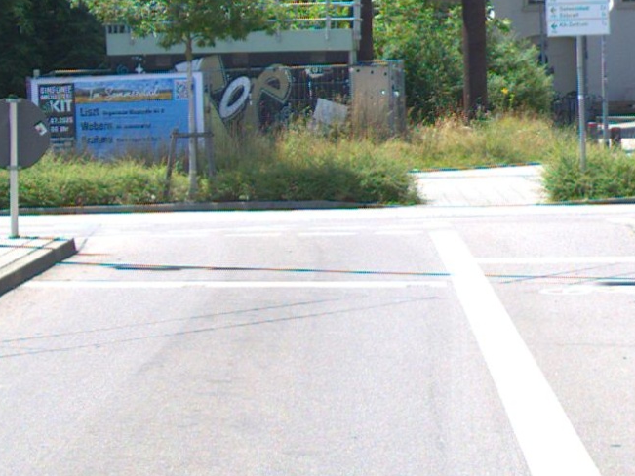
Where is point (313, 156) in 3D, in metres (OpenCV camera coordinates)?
(-0.07, -1.50, 61.99)

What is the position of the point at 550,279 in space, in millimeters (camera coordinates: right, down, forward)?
(1693, 299, 24274)

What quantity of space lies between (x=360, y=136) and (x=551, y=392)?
47.8 meters

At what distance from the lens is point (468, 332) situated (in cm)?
1943

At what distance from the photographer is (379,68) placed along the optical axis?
212 ft

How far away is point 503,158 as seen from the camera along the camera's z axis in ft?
206

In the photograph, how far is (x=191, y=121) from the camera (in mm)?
63569

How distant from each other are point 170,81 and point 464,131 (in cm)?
651

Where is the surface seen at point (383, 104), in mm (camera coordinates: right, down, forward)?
(1293, -2557, 64791)

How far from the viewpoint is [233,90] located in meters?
63.4

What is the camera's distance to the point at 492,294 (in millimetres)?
22444

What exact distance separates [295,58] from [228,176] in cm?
1017

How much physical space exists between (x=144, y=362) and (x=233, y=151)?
145 feet

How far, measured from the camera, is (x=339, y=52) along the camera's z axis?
211 feet

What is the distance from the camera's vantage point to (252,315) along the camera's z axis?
20546 millimetres

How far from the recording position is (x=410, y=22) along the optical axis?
7578cm
